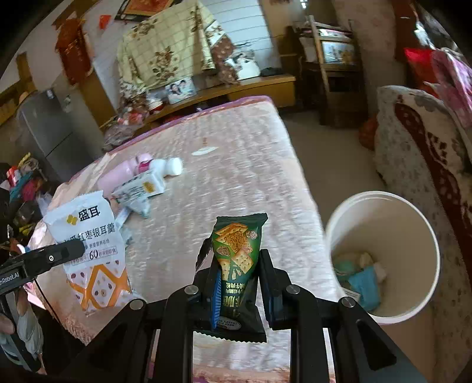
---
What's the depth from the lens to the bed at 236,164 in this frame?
roughly 34.2 cm

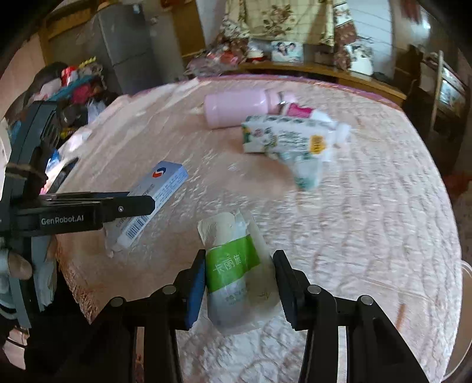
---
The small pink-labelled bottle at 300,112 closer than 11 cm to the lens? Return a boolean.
false

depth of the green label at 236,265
roughly 10.2 cm

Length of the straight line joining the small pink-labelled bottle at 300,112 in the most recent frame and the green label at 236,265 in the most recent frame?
roughly 23.4 cm

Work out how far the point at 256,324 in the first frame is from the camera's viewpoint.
roughly 8.7 cm

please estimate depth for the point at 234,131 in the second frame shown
roughly 29.3 cm

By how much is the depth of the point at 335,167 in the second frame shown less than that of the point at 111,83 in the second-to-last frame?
97.7 cm

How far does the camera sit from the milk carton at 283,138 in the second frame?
roughly 20.7 cm

